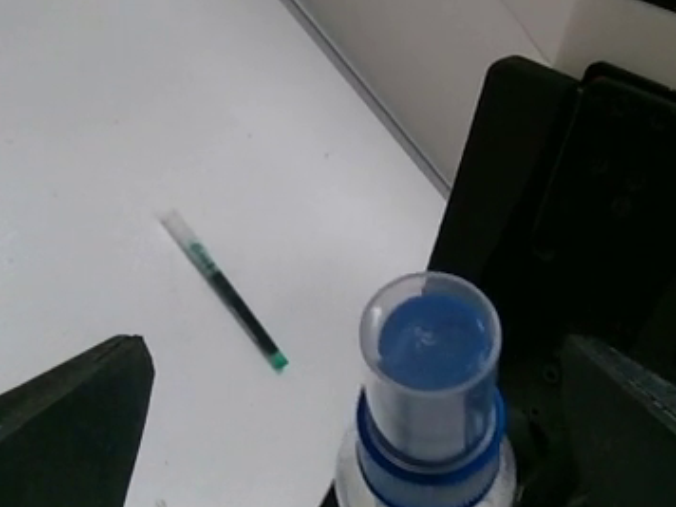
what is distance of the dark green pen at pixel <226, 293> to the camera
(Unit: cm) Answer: 55.1 cm.
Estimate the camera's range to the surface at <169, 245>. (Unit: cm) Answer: 54.1 cm.
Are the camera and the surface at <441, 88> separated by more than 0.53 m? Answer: Yes.
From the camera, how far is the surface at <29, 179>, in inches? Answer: 19.4 in.
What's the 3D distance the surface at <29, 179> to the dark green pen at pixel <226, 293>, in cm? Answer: 15.3 cm.
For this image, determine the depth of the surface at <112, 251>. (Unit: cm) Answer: 50.8 cm.
